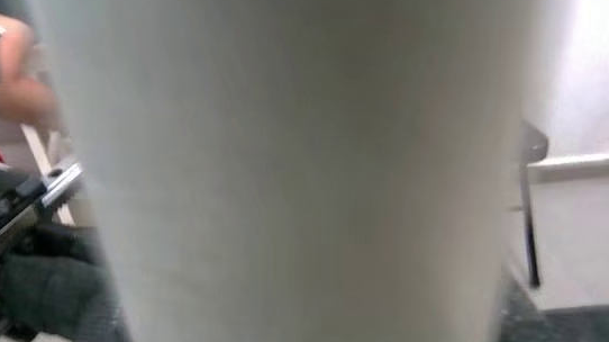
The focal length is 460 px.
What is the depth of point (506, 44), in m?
0.05
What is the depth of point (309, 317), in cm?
5.9
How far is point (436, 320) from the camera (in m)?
0.06
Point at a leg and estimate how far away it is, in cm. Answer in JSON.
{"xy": [283, 155], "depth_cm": 5.1}
